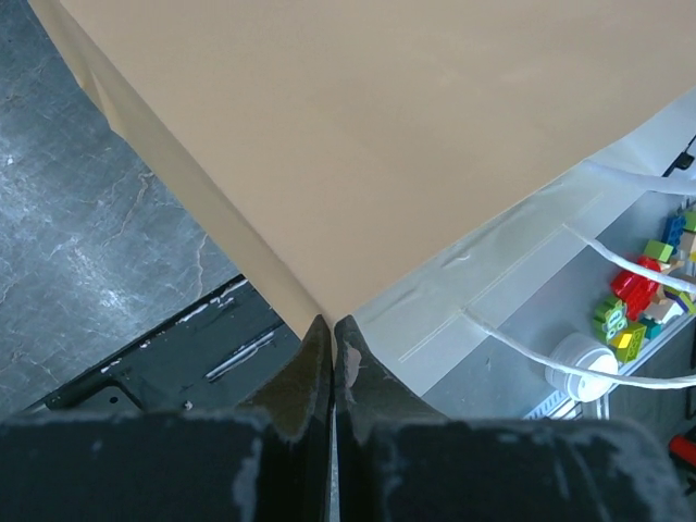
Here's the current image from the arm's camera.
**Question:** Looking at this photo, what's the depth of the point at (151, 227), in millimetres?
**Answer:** about 357mm

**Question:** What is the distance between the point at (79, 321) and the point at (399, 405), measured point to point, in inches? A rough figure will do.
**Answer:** about 14in

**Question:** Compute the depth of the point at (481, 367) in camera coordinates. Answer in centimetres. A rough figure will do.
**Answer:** about 63cm

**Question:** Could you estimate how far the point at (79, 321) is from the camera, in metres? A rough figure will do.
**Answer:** about 0.36m

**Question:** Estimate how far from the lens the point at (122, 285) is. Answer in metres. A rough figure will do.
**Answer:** about 0.36m

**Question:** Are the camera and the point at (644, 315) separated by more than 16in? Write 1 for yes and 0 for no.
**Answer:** 1

